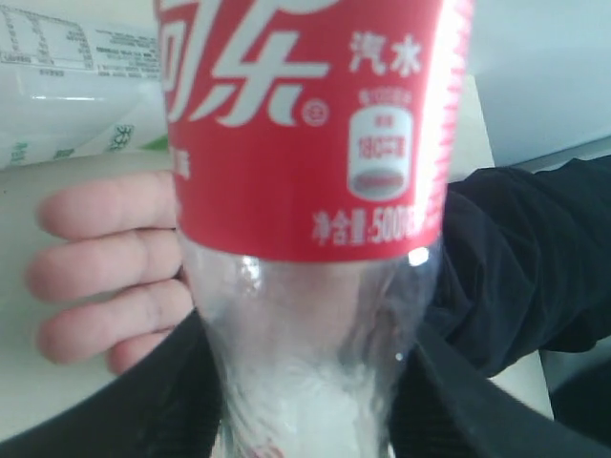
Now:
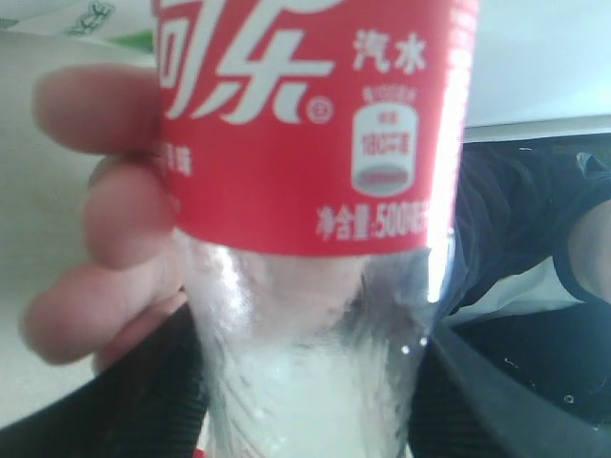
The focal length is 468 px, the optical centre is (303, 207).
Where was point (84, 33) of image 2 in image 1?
[121, 147]
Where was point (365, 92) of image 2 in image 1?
moved
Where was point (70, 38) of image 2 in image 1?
[116, 152]
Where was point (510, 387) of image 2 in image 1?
on the gripper
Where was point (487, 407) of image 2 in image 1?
on the gripper
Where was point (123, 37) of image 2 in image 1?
[151, 143]
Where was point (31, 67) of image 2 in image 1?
[95, 176]
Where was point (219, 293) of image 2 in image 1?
moved
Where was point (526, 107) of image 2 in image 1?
out of view
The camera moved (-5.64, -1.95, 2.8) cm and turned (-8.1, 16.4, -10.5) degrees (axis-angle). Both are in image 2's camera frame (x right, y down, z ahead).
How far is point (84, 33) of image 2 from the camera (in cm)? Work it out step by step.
Same point in image 1: (121, 147)
Lens distortion: small
Without the rotation = (121, 147) rotated by (8.1, -16.4, 10.5) degrees = (-43, 7)
Shift in x = -43 - 84 = -127 px
Pixels from centre = -43 - 303 = -346 px
Depth = (focal length * move right - pixels from centre * move ahead) / shift = (468 * (-5.64) - (-346) * 2.8) / (-127) = (-2639.52 - (-968.8)) / (-127) = -1670.72 / (-127) = 13.2 cm
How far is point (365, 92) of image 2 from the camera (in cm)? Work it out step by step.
Same point in image 1: it moved, so can't triangulate
Depth: about 6.2 cm
